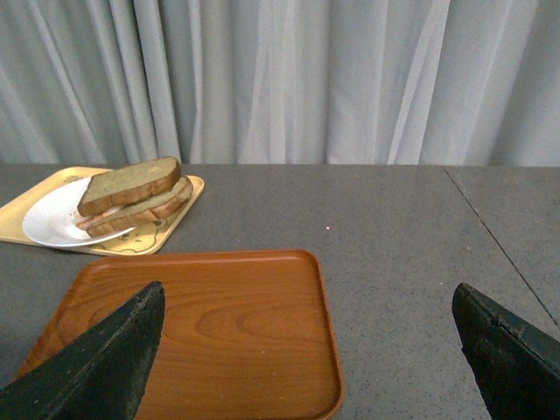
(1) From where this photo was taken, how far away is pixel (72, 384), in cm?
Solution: 6.2 cm
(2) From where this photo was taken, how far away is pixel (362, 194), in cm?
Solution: 61.1 cm
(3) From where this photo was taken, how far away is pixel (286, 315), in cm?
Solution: 38.9 cm
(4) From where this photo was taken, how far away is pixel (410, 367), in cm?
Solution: 33.8 cm
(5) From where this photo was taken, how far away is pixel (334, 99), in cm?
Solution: 62.8 cm
